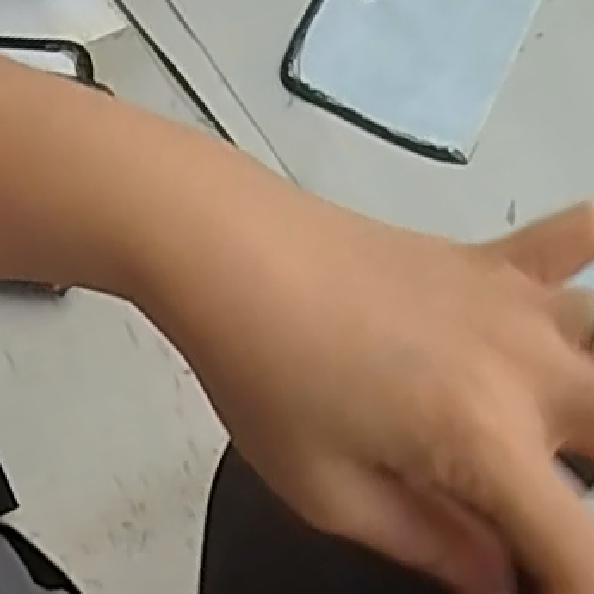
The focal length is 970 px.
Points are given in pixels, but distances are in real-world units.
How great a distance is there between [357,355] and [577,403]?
0.048 m

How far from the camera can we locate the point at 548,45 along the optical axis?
2.178 ft

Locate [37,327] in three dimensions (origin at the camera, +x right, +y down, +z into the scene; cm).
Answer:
(-15.6, 1.9, 57.5)

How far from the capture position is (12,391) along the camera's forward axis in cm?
56.1

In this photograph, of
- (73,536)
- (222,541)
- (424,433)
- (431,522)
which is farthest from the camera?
(73,536)

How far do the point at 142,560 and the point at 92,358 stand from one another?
4.81 inches

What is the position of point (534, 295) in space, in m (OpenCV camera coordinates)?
(0.055, 0.000, 0.226)

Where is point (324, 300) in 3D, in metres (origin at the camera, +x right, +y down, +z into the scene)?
(0.006, 0.001, 0.208)

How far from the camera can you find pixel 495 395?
0.202 metres

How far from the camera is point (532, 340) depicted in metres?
0.215

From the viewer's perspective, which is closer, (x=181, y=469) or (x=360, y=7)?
(x=181, y=469)

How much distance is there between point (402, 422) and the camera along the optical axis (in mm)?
204

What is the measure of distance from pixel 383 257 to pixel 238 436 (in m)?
0.052

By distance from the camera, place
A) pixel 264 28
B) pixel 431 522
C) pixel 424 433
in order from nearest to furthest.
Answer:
1. pixel 424 433
2. pixel 431 522
3. pixel 264 28

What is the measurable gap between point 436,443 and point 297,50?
47.4 centimetres

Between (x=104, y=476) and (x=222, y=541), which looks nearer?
(x=222, y=541)

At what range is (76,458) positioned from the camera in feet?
1.796

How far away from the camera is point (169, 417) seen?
0.560 metres

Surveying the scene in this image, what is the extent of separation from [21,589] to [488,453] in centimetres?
28.9

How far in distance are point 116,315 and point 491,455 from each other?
410mm

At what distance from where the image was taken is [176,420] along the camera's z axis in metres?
0.559

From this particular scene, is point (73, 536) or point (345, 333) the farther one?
point (73, 536)

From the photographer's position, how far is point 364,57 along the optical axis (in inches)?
25.19
